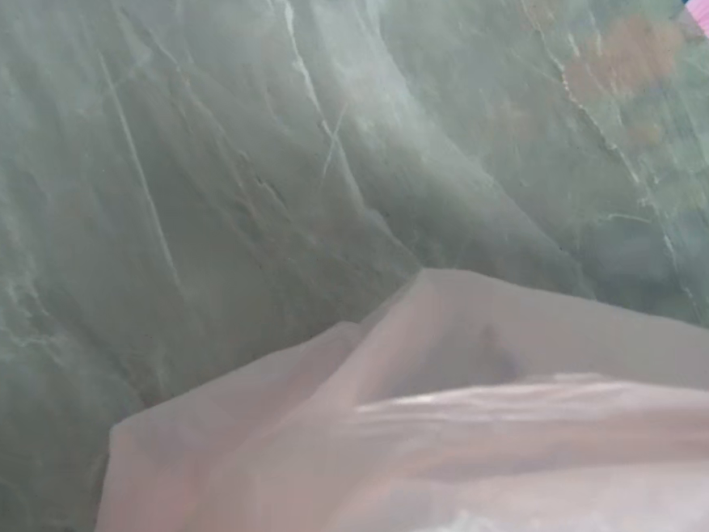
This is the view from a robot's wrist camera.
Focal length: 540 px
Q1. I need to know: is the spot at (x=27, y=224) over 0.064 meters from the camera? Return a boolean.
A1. true

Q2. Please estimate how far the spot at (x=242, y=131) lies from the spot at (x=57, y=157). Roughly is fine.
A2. 0.06 meters

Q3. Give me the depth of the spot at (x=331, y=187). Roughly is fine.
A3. 0.19 meters

